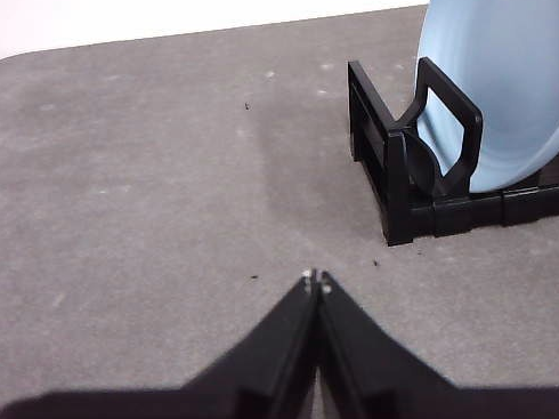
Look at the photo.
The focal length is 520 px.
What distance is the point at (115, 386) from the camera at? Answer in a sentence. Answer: I'd say 0.263 m.
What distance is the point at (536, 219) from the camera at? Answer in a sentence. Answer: I'd say 0.321 m.
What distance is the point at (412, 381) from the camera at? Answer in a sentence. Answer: I'd say 0.079 m.
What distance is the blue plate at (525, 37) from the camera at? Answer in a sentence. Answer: I'd say 0.309 m.
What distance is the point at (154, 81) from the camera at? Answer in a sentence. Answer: I'd say 0.590 m.
